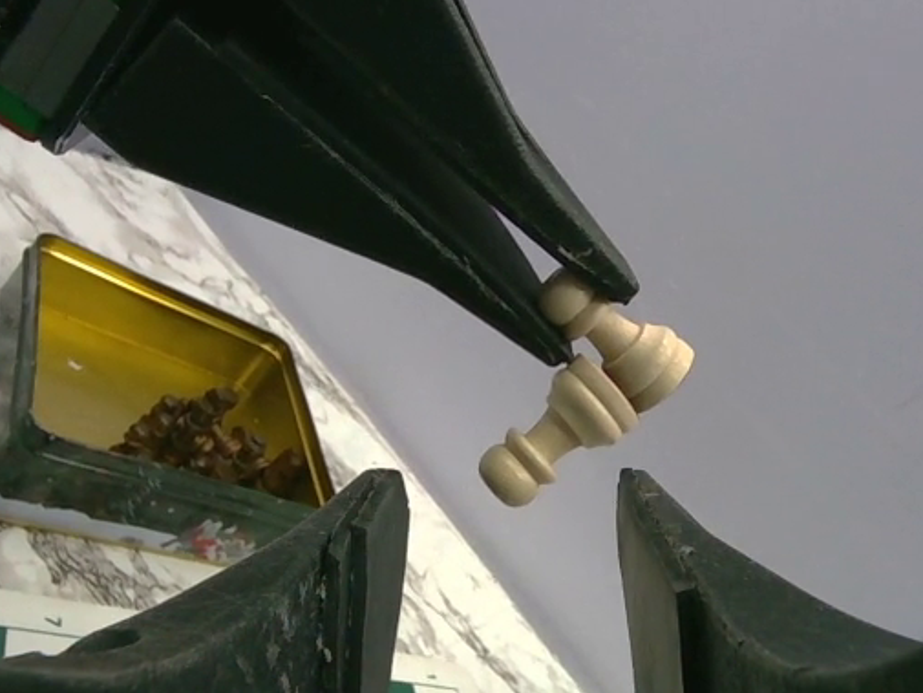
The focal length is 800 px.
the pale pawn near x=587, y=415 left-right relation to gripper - Right
